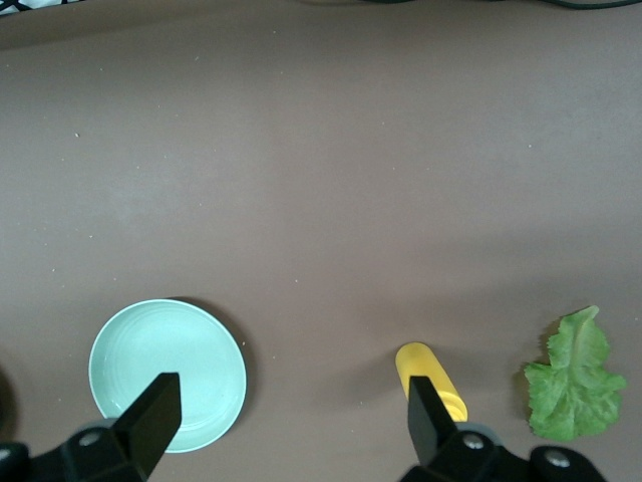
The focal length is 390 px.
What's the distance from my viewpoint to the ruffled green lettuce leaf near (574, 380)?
0.463 m
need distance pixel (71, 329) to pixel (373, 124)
0.467 m
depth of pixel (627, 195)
0.449 m
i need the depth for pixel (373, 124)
0.456 m
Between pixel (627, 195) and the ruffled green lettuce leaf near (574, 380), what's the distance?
0.227 m
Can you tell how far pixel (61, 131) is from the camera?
0.478 m
